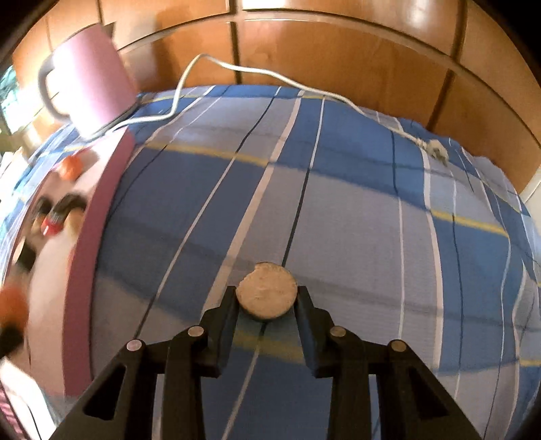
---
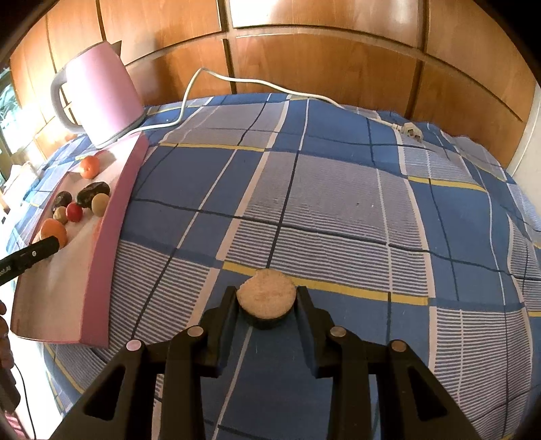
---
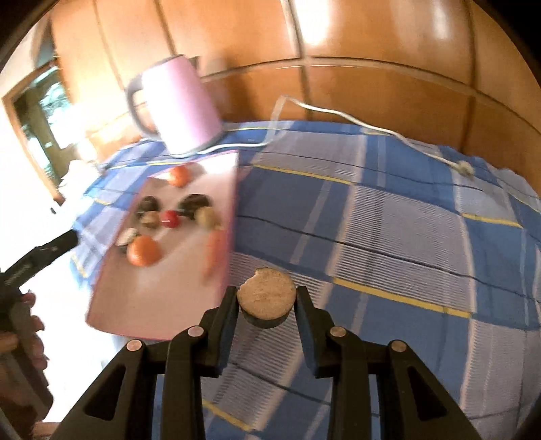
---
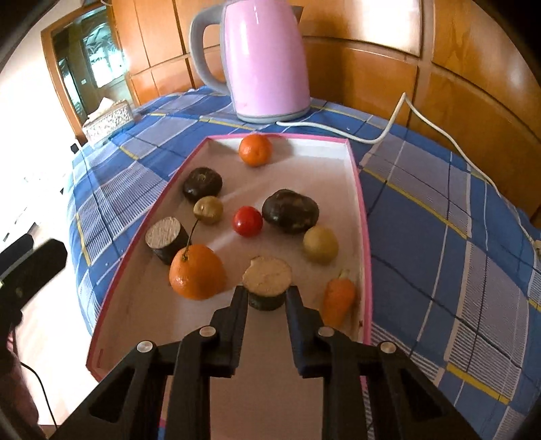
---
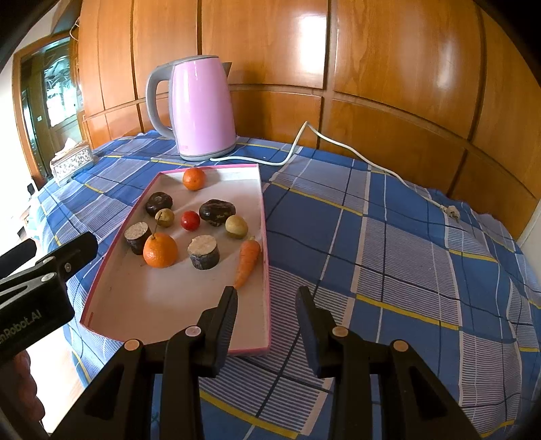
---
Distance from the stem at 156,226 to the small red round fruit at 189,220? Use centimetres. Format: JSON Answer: {"estimate_cm": 6.0}
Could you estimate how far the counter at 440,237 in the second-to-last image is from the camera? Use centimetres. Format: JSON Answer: {"estimate_cm": 17.0}
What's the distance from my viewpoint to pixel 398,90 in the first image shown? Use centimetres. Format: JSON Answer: {"estimate_cm": 24.2}
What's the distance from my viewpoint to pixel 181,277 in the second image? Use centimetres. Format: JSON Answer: {"estimate_cm": 14.8}
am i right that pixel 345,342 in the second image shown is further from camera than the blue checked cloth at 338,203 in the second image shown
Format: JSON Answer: {"estimate": false}
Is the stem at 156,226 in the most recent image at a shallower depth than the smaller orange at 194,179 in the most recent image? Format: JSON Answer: {"estimate": true}
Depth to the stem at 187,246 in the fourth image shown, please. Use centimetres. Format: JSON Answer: {"estimate_cm": 14.3}
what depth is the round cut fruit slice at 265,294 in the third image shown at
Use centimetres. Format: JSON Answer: {"estimate_cm": 10.8}
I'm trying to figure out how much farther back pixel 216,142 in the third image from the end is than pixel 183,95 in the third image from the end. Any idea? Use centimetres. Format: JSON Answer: {"estimate_cm": 10.3}
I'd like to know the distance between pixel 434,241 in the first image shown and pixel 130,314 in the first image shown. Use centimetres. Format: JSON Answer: {"estimate_cm": 26.5}
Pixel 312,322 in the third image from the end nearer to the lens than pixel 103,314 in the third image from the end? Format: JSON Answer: {"estimate": true}
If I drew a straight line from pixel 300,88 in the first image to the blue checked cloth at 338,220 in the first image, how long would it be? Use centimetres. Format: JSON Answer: {"estimate_cm": 24.7}
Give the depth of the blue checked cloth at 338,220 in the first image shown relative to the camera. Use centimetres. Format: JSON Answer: {"estimate_cm": 16.3}
